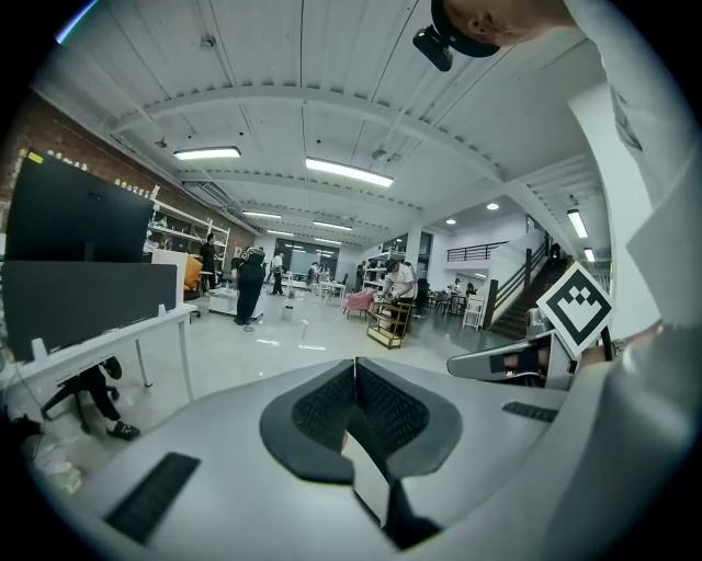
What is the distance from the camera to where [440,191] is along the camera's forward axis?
8.679 ft

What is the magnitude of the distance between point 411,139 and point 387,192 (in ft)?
4.868

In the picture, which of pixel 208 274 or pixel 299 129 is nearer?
pixel 299 129

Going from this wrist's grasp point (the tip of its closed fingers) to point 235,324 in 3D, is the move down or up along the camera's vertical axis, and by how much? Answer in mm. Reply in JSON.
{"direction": "down", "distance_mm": 707}

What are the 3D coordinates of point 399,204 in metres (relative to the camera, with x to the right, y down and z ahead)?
(1.070, -1.690, 3.491)

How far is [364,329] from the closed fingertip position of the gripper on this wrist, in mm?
3553

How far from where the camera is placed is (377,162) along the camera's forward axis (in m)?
2.242

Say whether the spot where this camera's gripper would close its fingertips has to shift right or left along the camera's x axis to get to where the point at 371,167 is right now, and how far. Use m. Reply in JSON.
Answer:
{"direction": "right", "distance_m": 0.290}

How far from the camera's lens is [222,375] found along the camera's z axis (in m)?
1.186

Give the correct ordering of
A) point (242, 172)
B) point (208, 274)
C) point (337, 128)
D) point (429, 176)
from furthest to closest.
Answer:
point (208, 274) > point (242, 172) > point (429, 176) > point (337, 128)

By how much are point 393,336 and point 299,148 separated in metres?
3.361

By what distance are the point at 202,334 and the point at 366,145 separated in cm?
341.4

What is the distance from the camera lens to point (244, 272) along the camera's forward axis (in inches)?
91.26

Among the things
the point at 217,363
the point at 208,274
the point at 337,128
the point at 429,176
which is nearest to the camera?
the point at 217,363

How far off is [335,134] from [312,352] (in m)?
2.926

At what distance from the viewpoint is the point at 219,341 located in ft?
5.722

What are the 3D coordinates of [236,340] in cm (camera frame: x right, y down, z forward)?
(-157.4, 83.6, 191.0)

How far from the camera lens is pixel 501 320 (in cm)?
324.8

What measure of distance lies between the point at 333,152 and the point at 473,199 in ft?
7.799

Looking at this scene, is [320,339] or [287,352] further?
[320,339]

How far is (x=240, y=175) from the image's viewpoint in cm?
273.8

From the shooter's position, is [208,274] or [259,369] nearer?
[259,369]

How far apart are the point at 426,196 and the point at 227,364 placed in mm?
4100

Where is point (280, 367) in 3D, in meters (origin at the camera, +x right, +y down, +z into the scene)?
(-0.785, 0.970, 1.598)

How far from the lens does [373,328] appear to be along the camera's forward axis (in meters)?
3.061

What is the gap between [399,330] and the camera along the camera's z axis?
2.892 meters

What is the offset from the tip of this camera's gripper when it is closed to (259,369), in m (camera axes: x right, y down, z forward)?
(-0.967, 0.888, 1.345)
